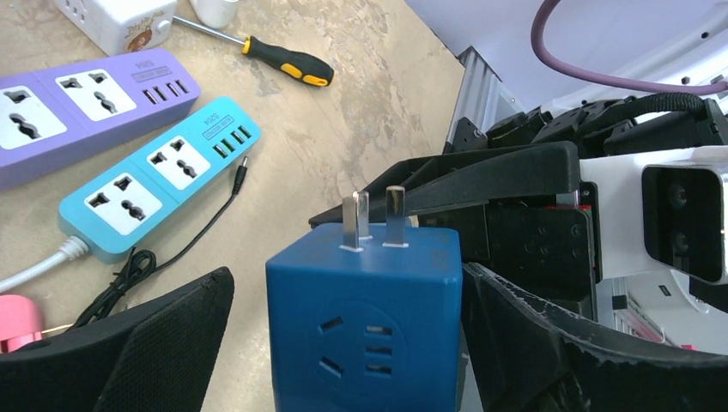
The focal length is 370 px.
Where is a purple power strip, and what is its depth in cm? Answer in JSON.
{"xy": [79, 107], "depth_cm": 23.4}
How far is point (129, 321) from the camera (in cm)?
8.6
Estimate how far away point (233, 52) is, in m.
0.38
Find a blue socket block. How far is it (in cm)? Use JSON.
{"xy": [365, 304], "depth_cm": 10.2}
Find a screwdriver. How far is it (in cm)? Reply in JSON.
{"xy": [296, 63], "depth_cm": 39.6}
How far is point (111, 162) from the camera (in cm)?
27.8
